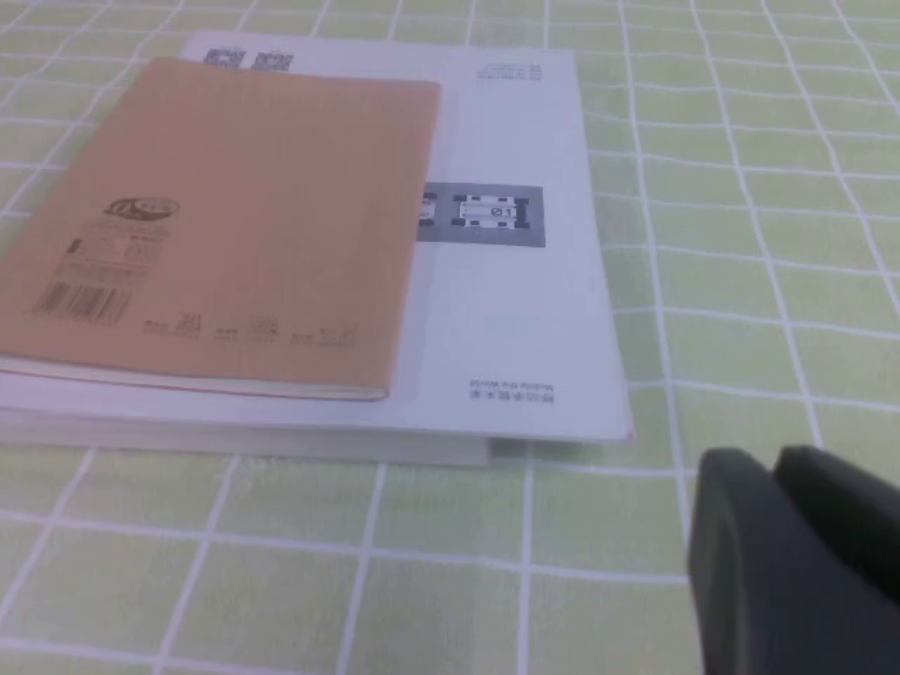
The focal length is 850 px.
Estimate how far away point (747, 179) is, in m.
0.404
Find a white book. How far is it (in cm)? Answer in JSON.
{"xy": [511, 350], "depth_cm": 28.9}
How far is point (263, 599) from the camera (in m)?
0.241
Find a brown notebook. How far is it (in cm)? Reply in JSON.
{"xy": [220, 246], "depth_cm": 31.5}
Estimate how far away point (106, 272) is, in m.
0.301
